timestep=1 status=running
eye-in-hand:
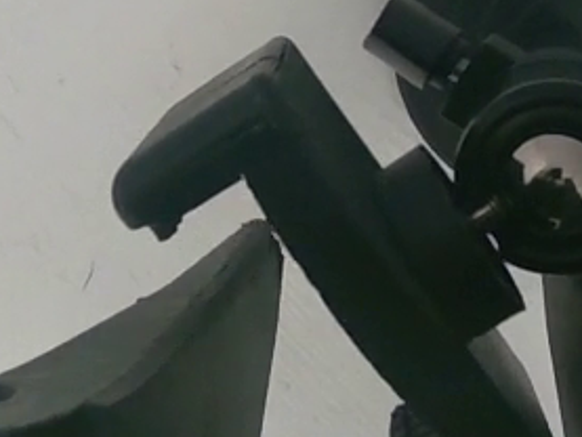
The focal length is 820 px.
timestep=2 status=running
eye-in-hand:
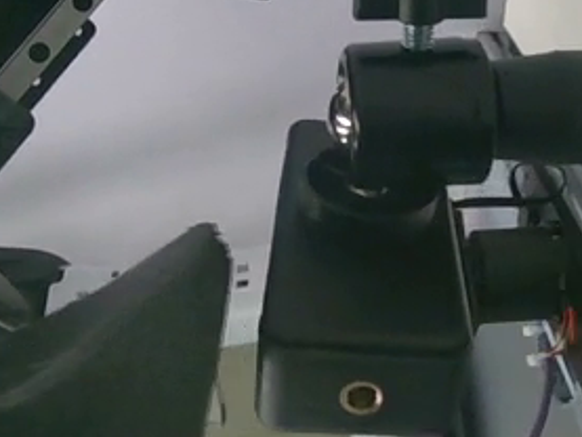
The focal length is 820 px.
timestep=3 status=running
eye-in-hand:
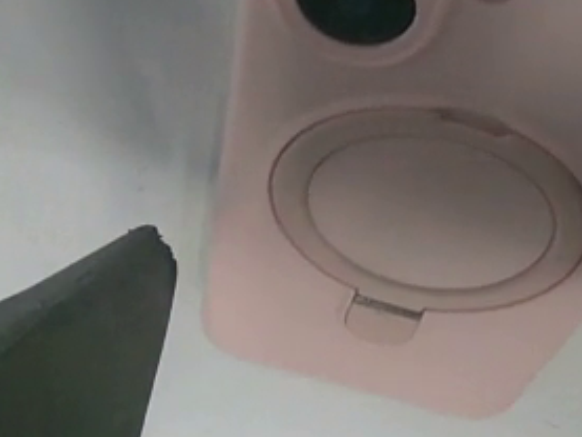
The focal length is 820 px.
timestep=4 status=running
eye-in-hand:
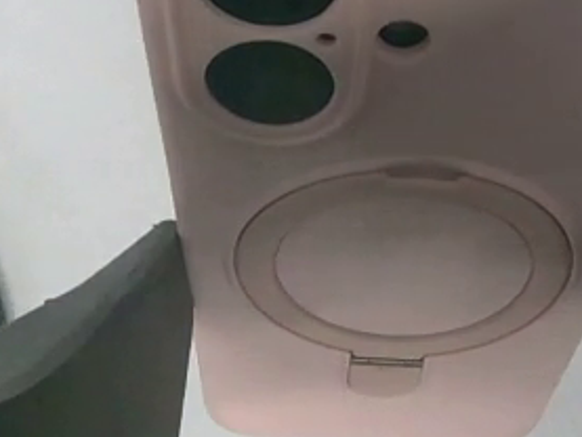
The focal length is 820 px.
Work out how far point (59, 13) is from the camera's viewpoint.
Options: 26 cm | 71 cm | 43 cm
26 cm
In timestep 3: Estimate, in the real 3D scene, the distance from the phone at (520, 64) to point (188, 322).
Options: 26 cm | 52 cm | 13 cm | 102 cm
13 cm
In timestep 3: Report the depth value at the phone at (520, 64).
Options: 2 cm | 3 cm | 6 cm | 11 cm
11 cm
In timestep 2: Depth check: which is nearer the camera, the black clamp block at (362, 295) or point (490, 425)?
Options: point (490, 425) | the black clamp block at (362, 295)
the black clamp block at (362, 295)
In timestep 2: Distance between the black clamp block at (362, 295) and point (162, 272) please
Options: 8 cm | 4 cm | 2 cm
4 cm
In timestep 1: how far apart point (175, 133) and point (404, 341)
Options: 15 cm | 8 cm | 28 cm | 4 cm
4 cm
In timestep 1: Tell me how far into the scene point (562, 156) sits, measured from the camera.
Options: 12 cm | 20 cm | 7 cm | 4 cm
12 cm
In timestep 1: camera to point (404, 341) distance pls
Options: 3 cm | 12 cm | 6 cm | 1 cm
12 cm
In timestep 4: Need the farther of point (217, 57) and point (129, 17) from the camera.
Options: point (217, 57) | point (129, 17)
point (129, 17)
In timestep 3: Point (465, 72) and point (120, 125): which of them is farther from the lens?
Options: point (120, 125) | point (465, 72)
point (120, 125)
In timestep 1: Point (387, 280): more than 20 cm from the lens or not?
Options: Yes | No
No
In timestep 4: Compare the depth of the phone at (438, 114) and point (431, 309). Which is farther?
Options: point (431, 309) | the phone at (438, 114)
point (431, 309)
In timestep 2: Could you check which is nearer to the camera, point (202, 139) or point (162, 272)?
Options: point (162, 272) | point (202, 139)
point (162, 272)
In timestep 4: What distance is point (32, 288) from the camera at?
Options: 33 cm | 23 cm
33 cm
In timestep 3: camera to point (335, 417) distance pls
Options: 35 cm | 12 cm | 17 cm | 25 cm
25 cm
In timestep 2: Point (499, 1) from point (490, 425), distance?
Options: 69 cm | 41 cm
41 cm
